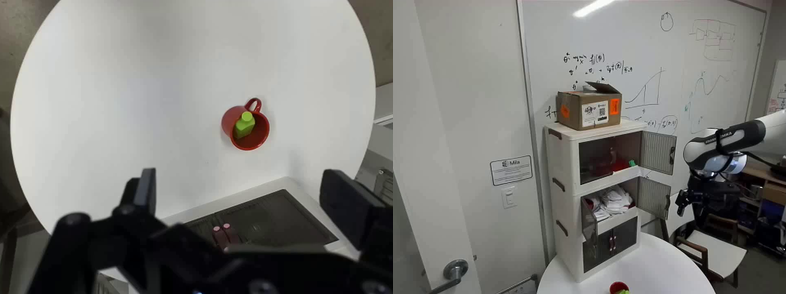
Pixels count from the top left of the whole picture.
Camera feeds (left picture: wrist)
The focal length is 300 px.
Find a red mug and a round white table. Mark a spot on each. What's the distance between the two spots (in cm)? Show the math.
Red mug: at (261, 133), depth ≈ 66.3 cm
Round white table: at (121, 102), depth ≈ 65.0 cm
Gap in the image plane ≈ 31.3 cm
Depth gap = 66.3 - 65.0 = 1.3 cm
Straight-line distance = √(gap in the image plane² + depth gap²) = √(31.3² + 1.3²) = 31.3 cm
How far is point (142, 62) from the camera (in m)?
0.62
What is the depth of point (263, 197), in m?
0.76
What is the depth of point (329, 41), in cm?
67.5
